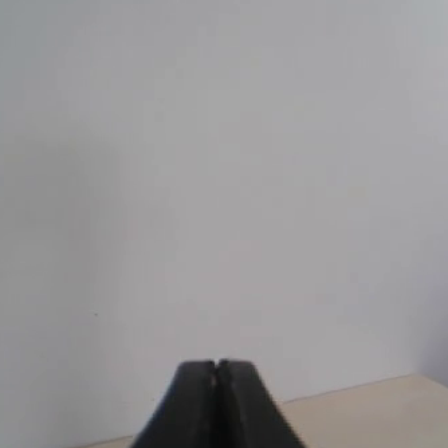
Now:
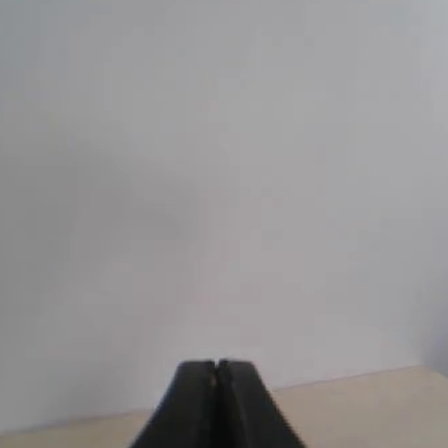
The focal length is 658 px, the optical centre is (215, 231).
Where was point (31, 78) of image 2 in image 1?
[13, 103]
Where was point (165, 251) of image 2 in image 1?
[155, 270]
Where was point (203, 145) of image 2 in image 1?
[190, 163]
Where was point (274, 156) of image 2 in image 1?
[263, 171]
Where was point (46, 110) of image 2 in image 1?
[29, 135]
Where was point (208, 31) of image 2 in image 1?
[192, 49]
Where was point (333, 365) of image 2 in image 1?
[328, 377]
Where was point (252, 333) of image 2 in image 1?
[246, 348]
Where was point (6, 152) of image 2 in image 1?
out of view
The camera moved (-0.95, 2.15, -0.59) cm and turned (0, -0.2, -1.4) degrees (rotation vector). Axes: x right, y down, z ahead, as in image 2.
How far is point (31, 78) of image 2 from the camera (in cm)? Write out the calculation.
Match in image 1: (13, 103)
Lens distortion: small
With the camera's turn undone = (13, 103) rotated by (0, 0.2, 1.4) degrees = (19, 98)
Shift in y = 98 - 78 = 20 px
Pixels from centre = 98 - 231 = -133 px
Depth = (focal length · move down - pixels from centre · move ahead) / shift = (658 · 2.15 - (-133) · (-0.59)) / 20 = (1414.7 - 78.47) / 20 = 1336.23 / 20 = 66.8 cm
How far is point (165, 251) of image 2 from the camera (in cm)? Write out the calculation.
Match in image 1: (155, 270)
Lens distortion: small
With the camera's turn undone = (155, 270) rotated by (0, 0.2, 1.4) degrees = (156, 269)
Shift in y = 269 - 251 = 18 px
Pixels from centre = 269 - 231 = 38 px
Depth = (focal length · move down - pixels from centre · move ahead) / shift = (658 · 2.15 - 38 · (-0.59)) / 18 = (1414.7 - (-22.42)) / 18 = 1437.12 / 18 = 79.8 cm
